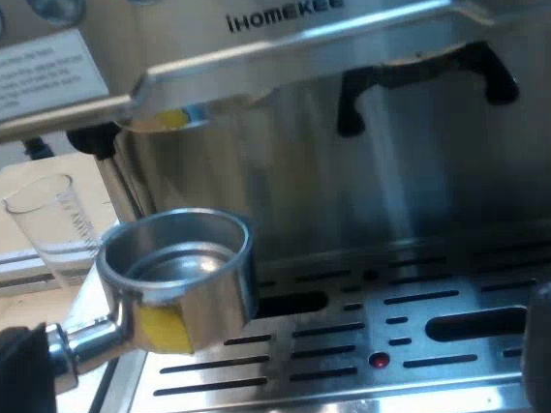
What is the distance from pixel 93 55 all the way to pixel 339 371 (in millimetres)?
203

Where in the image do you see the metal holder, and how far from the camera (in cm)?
(183, 264), 25.9 cm

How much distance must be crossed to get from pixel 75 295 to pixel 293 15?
36.9 centimetres

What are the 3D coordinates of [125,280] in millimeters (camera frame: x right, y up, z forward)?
(-55, -27, 215)

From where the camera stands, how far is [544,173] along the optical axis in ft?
1.157

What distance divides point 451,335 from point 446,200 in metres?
0.086

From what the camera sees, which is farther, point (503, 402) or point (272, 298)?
point (272, 298)

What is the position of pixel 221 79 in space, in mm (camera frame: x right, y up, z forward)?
(-19, 46, 213)

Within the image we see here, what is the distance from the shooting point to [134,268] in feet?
0.829

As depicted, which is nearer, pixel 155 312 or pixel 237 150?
pixel 155 312

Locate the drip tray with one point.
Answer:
(390, 350)

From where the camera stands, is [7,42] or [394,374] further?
[394,374]

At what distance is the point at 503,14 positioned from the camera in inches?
7.61

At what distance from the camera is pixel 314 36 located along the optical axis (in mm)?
202

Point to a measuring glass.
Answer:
[51,221]

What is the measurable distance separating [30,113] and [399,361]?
213 mm

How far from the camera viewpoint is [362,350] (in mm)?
322

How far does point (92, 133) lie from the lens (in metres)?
0.344

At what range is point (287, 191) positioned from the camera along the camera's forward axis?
371 mm

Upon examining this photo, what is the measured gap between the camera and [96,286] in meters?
0.446
